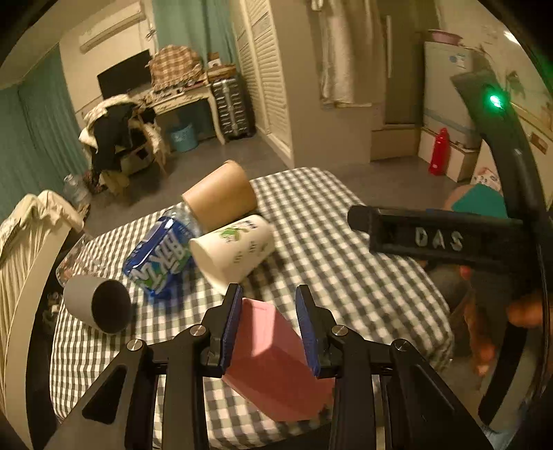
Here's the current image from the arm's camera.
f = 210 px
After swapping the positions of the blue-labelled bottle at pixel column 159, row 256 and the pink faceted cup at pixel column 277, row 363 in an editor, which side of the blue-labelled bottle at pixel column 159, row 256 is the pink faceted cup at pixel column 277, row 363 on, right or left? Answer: left
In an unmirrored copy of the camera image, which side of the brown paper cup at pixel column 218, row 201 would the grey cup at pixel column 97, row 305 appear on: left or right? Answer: left
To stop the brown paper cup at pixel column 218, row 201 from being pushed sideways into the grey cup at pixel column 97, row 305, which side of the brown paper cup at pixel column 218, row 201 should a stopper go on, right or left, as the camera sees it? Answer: left
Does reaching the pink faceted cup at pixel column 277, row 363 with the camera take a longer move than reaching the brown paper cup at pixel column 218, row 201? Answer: no
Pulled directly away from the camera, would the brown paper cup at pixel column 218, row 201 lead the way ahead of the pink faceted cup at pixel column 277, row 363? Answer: yes
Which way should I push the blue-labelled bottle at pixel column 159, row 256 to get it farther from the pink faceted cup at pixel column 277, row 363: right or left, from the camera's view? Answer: left
